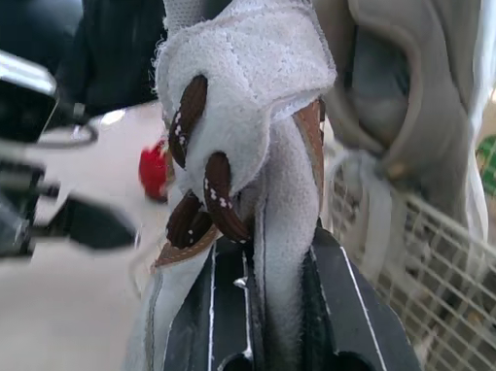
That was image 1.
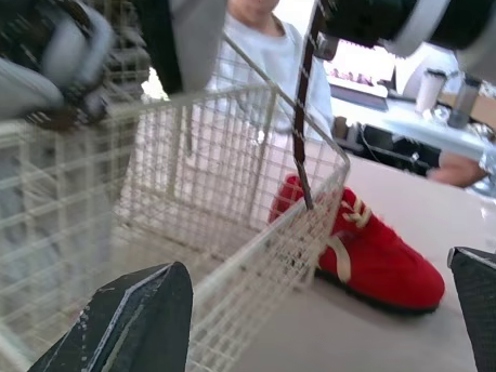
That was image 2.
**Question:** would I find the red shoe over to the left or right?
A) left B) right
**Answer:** B

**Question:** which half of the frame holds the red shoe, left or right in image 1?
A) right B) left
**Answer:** B

